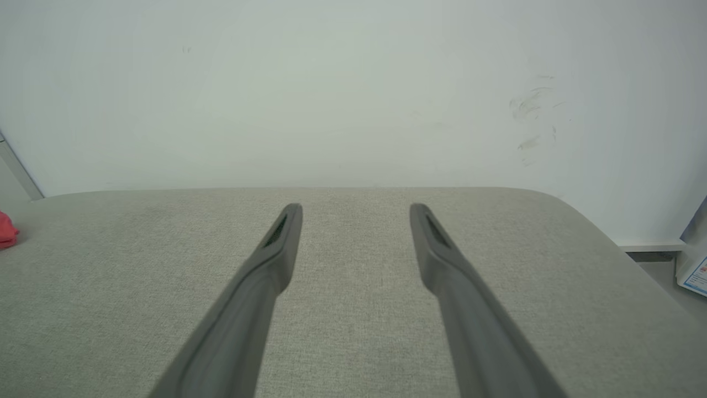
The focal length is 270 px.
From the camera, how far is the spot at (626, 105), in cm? 55.7 centimetres
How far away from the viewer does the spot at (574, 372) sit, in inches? 8.3 inches
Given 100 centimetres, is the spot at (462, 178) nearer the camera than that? yes
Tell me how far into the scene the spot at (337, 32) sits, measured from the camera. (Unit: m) 0.535 metres
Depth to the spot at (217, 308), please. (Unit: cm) 6.6 centimetres
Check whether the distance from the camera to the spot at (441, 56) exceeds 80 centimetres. no
